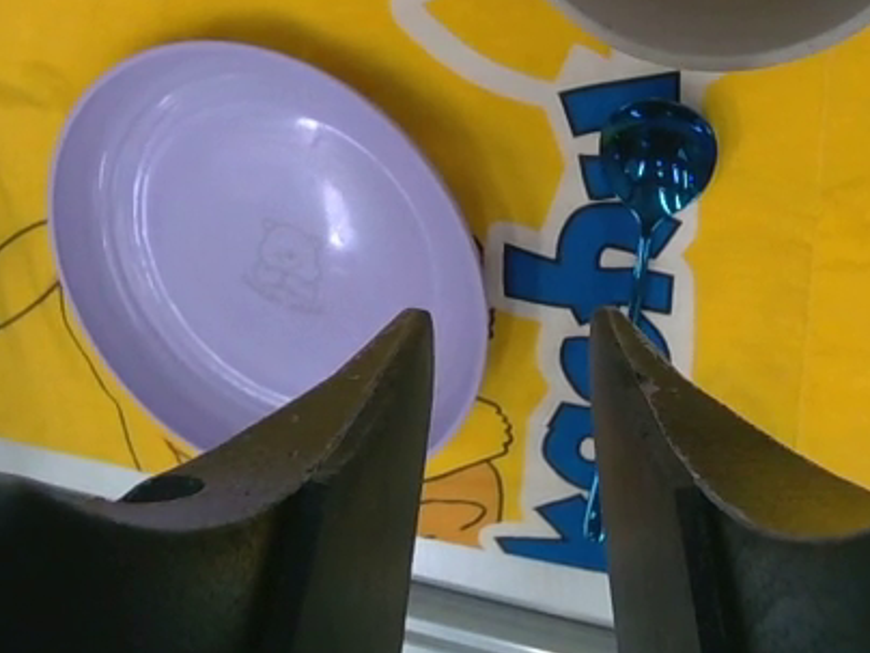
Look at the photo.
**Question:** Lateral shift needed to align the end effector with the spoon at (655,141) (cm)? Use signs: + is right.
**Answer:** 4.4

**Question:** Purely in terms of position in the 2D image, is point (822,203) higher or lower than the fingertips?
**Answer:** higher

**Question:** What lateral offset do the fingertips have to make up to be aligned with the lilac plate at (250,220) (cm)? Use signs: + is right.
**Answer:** -11.4

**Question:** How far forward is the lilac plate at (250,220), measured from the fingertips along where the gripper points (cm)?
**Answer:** 14.5

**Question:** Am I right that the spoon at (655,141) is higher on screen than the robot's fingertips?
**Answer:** yes

